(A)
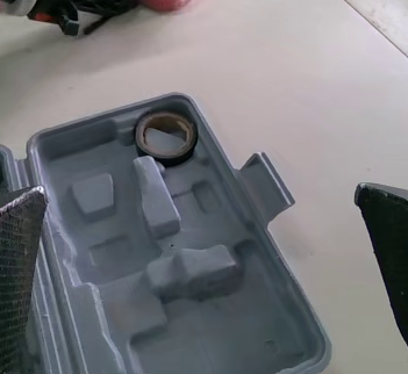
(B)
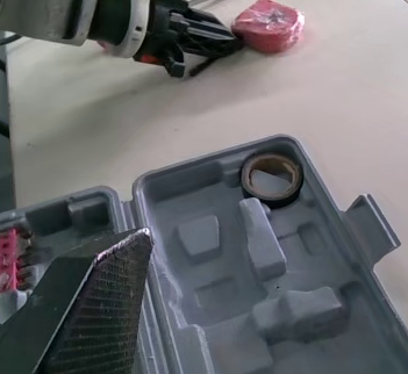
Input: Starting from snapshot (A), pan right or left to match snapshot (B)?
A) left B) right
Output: A) left
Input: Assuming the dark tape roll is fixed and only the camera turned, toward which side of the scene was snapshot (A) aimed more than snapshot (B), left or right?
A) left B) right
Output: B) right
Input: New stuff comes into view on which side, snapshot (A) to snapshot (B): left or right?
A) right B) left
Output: B) left
